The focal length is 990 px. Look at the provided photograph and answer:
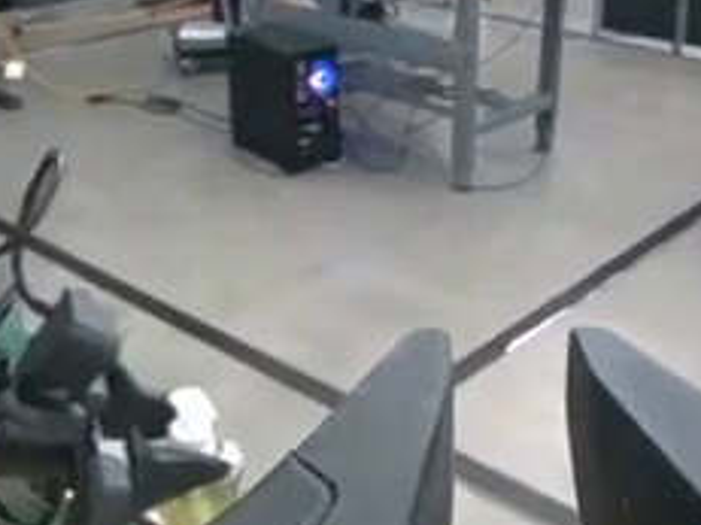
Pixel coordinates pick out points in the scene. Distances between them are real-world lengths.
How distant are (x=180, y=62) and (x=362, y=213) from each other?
2.074m

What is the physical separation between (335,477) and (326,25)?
3.859 metres

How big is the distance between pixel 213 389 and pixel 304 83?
1.534 meters

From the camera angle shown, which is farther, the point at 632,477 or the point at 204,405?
the point at 204,405

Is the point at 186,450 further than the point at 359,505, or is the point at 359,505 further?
the point at 186,450

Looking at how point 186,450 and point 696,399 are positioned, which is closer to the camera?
point 696,399

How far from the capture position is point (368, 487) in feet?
0.230

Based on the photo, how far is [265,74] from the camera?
3.822 meters

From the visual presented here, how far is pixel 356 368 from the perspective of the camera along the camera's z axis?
266.5cm

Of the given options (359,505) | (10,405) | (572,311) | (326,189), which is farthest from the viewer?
(326,189)

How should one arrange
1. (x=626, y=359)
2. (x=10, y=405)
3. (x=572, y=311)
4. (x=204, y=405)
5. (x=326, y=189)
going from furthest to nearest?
(x=326, y=189), (x=572, y=311), (x=204, y=405), (x=10, y=405), (x=626, y=359)

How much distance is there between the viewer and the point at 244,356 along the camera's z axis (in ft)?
9.024

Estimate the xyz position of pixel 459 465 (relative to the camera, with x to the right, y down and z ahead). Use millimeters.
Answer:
(256, 464, 2283)

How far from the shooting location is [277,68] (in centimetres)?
375.1

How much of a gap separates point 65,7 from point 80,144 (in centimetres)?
180.6

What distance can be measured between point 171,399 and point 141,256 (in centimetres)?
269.8

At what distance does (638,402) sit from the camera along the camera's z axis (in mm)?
84

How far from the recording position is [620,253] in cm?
321.9

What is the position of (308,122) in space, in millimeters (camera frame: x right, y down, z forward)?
(-156, -544, 3827)

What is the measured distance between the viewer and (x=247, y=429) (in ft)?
8.040

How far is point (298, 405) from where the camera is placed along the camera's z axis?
2.532 m

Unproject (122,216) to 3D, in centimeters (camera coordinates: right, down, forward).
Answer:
(-79.3, -16.6, 356.5)

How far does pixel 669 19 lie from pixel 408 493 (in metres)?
5.550
